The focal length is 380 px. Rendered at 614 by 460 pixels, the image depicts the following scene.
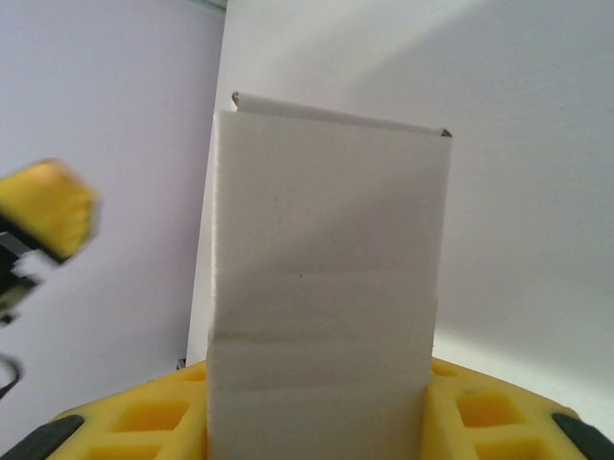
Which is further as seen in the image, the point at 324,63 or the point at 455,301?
the point at 324,63

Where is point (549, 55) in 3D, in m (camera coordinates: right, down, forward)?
(0.101, -0.074, 0.156)

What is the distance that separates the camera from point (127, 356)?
2.351ft

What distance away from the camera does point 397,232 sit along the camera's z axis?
65 millimetres

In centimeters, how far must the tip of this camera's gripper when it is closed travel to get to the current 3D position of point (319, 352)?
3.2

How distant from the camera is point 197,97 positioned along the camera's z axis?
2.467 feet

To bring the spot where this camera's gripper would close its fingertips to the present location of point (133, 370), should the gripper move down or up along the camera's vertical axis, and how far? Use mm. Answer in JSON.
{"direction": "down", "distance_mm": 238}

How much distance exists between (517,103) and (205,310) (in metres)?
0.569

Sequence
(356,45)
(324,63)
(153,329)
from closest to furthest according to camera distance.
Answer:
(356,45) < (324,63) < (153,329)

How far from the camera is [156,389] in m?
0.073

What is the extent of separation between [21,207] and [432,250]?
0.738ft

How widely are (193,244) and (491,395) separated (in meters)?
0.743

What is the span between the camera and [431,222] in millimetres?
67

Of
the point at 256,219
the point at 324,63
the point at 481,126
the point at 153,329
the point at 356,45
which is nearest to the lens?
the point at 256,219

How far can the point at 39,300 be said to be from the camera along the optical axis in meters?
0.647

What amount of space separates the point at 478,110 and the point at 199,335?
600 millimetres

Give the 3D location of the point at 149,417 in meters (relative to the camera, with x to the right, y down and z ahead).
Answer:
(-0.030, 0.035, 0.069)

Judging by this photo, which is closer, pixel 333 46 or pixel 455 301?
pixel 455 301

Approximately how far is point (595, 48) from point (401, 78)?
113 millimetres

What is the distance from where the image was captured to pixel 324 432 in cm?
6.7

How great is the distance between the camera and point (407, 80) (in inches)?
9.21

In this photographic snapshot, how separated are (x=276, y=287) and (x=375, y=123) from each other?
32 mm

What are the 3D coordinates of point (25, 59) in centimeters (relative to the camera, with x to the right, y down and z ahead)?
(-47.4, -28.5, 62.1)

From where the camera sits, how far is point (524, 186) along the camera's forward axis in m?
0.161

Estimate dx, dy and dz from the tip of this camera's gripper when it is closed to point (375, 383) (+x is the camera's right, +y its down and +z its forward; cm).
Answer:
(1.1, -0.8, -2.6)

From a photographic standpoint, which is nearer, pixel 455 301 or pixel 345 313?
pixel 345 313

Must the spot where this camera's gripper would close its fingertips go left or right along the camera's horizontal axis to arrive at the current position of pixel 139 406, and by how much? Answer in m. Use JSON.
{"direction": "left", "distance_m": 0.032}
